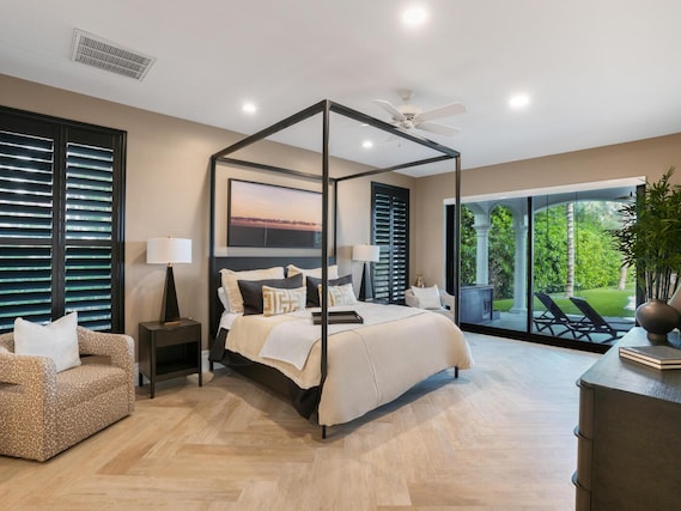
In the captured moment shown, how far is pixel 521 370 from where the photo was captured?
4186mm

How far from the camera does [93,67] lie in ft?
9.65

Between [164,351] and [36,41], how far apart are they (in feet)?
9.03

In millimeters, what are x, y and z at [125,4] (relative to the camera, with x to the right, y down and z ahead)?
(-1251, -1461, 2207)

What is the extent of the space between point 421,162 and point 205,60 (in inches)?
95.0

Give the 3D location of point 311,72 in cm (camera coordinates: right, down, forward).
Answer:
(-23, -145, 297)

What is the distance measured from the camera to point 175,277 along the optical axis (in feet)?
13.2

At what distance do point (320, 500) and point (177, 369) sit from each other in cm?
214

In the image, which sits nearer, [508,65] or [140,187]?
[508,65]

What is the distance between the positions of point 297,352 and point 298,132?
2665 mm

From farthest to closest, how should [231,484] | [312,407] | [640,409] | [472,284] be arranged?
[472,284]
[312,407]
[231,484]
[640,409]

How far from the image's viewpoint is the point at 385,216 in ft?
20.4

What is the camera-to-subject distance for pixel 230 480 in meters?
2.21

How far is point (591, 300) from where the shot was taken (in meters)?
5.15

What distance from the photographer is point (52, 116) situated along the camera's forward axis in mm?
3296

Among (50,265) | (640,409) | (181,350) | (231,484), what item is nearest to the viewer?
(640,409)

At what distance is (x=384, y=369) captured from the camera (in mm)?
3041

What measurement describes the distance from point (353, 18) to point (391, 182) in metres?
4.17

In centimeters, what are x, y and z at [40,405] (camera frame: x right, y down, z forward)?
(-187, 93, 238)

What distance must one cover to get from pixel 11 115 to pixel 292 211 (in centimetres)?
282

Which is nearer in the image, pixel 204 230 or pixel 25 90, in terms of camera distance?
pixel 25 90

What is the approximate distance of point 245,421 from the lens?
9.73ft
